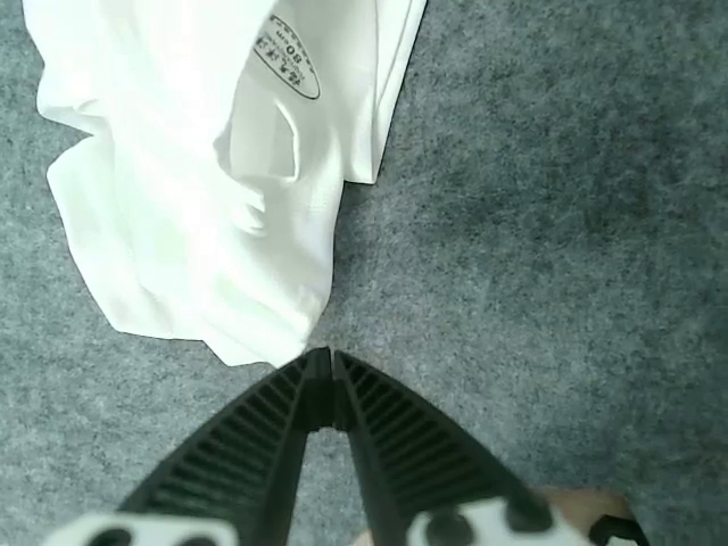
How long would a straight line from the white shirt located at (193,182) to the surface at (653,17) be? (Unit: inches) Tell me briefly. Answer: About 6.3 in apart.
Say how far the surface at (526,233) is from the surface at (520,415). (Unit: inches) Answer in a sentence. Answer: They're about 2.8 in apart.
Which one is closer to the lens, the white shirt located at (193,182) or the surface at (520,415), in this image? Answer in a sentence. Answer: The white shirt located at (193,182) is nearer.
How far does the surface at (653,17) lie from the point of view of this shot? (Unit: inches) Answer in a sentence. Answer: I'd say 6.9 in.
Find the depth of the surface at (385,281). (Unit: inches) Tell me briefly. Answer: Close to 7.9 in.
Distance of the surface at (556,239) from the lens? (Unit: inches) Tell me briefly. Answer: Close to 7.5 in.
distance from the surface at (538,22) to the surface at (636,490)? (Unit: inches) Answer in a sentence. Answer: It comes to 7.1 in.
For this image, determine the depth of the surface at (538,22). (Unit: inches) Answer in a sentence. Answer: Its depth is about 7.0 in.
